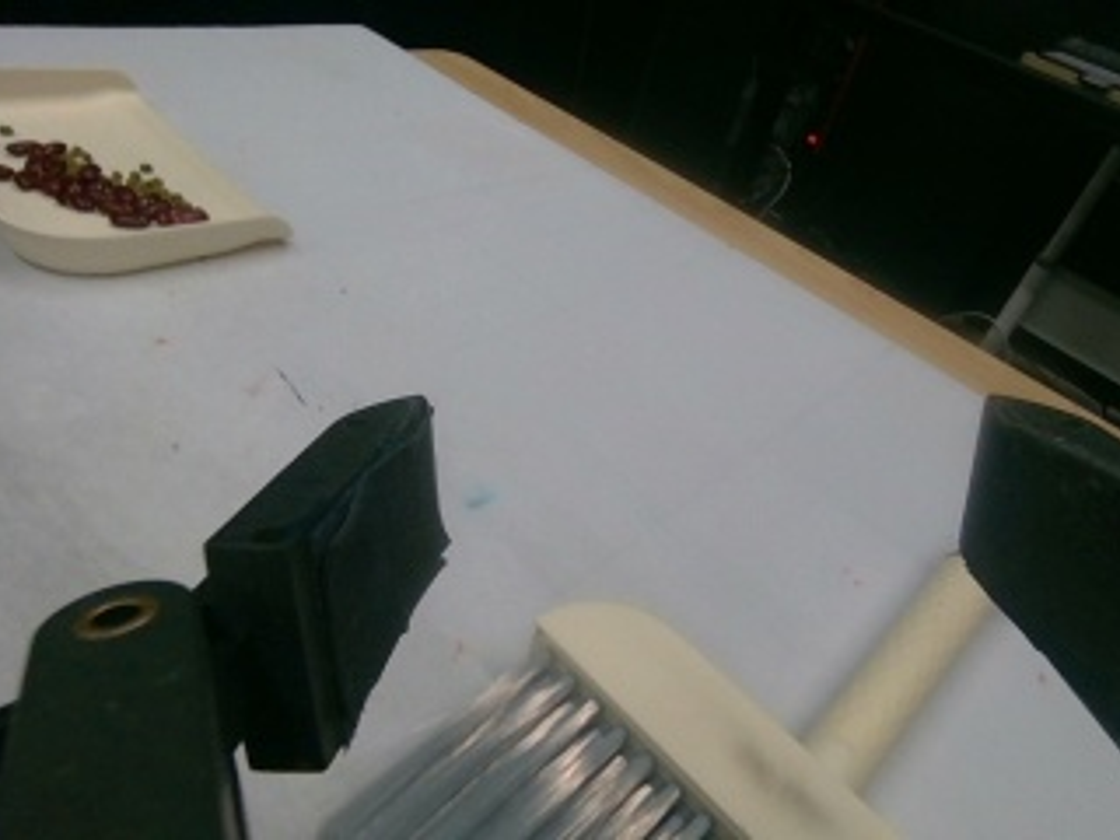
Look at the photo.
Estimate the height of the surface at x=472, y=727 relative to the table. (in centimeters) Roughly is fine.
Its height is 2cm.

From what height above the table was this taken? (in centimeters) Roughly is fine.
It's 20cm up.

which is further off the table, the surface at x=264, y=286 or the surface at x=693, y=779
It's the surface at x=693, y=779.

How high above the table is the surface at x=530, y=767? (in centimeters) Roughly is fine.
Its height is 2cm.

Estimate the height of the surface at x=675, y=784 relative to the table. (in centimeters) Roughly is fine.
Its height is 2cm.

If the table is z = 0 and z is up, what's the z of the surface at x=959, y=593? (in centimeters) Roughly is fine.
It's 2cm up.

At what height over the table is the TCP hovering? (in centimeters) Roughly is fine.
The drop is 13cm.

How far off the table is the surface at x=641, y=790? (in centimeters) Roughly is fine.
Its height is 2cm.

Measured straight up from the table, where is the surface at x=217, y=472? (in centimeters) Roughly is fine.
It's 0cm up.

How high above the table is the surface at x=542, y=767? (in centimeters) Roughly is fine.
It's 2cm up.

